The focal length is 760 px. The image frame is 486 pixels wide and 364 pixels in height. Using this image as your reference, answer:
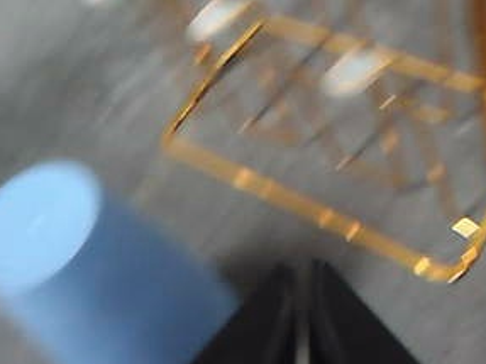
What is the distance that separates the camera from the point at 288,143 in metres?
0.49

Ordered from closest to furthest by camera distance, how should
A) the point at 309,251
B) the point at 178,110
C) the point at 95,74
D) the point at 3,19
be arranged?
the point at 309,251 < the point at 178,110 < the point at 95,74 < the point at 3,19

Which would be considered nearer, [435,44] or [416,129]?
[416,129]

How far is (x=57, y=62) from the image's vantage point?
0.62m

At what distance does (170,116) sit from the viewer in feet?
1.78

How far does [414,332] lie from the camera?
0.40m

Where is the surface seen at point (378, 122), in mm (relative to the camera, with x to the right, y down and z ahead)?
(86, -37, 479)

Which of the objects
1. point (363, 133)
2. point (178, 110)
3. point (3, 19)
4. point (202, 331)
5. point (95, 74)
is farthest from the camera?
point (3, 19)

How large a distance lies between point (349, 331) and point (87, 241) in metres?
0.22

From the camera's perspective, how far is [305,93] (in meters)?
0.51

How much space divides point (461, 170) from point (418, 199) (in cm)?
3.1

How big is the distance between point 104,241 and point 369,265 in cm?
17.2

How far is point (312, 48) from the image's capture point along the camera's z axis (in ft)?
1.76

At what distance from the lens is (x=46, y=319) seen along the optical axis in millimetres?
316

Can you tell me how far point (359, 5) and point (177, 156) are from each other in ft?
0.57

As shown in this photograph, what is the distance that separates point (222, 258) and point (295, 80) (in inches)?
5.52

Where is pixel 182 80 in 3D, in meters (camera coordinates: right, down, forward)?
(-0.045, -0.075, 0.560)

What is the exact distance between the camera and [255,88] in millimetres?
531

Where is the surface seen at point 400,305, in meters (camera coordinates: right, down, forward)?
(0.083, 0.065, 0.406)

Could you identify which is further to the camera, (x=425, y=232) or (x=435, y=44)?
(x=435, y=44)

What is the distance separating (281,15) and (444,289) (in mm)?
254

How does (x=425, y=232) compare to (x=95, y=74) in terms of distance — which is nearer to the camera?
(x=425, y=232)

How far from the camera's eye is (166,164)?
518 mm
